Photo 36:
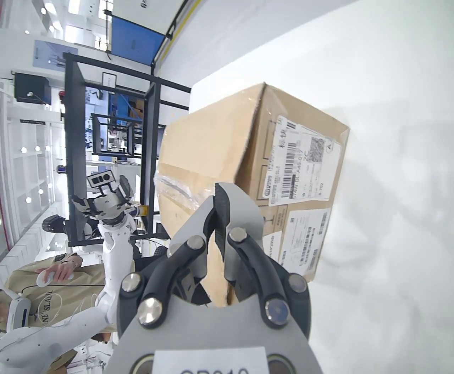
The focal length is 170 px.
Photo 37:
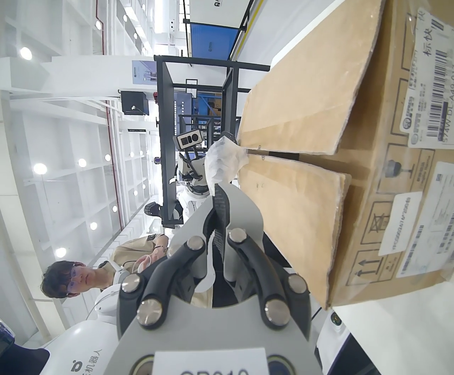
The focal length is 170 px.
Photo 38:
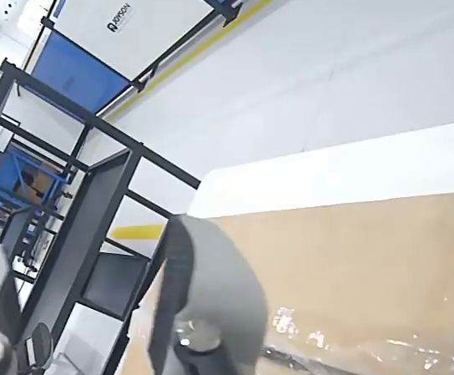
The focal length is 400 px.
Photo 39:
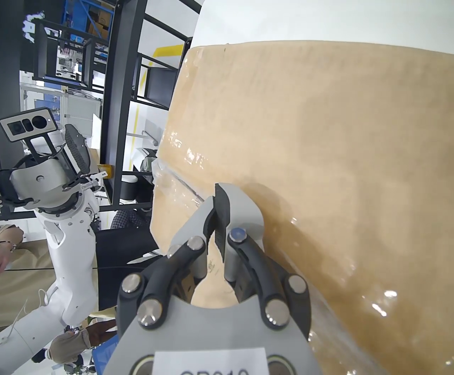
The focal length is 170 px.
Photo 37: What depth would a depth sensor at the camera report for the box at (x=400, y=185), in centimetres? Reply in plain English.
Measured from the camera, the box at (x=400, y=185) is 10.8 centimeters away.
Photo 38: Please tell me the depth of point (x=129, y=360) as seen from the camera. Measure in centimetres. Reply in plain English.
Point (x=129, y=360) appears at a camera distance of 40.1 centimeters.
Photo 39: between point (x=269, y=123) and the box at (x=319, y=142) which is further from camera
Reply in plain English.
Between point (x=269, y=123) and the box at (x=319, y=142), the object deeper in the scene is point (x=269, y=123).
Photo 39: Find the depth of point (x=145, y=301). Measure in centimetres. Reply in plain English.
Point (x=145, y=301) is at a depth of 5.5 centimeters.
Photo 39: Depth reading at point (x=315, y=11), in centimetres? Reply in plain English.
Point (x=315, y=11) sits 22.3 centimeters from the camera.
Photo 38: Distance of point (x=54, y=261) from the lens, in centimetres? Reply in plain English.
The camera is separated from point (x=54, y=261) by 108.9 centimeters.
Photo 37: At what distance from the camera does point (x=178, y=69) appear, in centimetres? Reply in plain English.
Seen from the camera, point (x=178, y=69) lies at a depth of 363.3 centimeters.
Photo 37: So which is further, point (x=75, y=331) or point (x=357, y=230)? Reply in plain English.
Of point (x=75, y=331) and point (x=357, y=230), the one sitting further away is point (x=75, y=331).
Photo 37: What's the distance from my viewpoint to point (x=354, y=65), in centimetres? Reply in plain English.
The z-distance from the camera to point (x=354, y=65) is 9.2 centimeters.
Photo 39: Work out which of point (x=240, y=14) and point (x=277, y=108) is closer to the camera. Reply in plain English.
Between point (x=240, y=14) and point (x=277, y=108), the one that comes first in depth is point (x=277, y=108).
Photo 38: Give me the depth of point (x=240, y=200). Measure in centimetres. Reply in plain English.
From where the picture was taken, point (x=240, y=200) is about 72.9 centimeters away.
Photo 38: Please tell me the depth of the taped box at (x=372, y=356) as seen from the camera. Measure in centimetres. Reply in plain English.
The estimated depth of the taped box at (x=372, y=356) from the camera is 21.7 centimeters.
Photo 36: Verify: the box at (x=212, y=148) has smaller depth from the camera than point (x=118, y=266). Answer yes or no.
Yes
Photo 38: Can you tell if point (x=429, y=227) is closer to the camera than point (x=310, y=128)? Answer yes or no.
Yes
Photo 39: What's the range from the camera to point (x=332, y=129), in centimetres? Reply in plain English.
Point (x=332, y=129) is at a depth of 7.5 centimeters.
